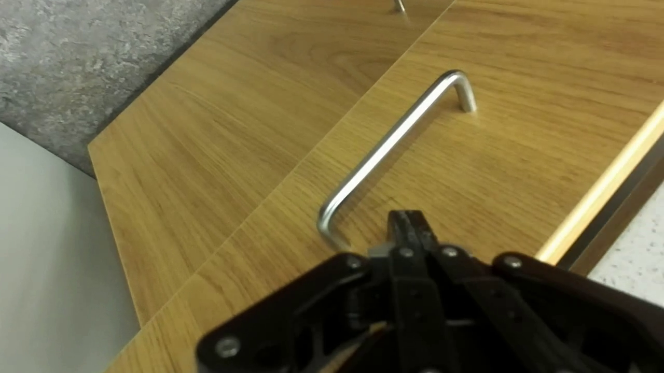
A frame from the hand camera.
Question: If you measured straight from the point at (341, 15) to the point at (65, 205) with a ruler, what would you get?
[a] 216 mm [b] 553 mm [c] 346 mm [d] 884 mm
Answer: b

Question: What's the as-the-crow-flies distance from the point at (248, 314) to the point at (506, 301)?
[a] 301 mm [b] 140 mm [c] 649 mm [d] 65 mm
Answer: d

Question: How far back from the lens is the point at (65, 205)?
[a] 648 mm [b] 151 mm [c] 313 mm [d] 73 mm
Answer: a

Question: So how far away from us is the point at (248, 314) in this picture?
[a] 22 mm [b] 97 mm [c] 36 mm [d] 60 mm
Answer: b

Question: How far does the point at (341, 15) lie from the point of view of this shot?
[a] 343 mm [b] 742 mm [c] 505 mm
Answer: c

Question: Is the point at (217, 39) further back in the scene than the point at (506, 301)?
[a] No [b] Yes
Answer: b

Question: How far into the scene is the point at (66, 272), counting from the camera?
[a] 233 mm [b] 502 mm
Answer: b

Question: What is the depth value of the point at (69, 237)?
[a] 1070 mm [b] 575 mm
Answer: b

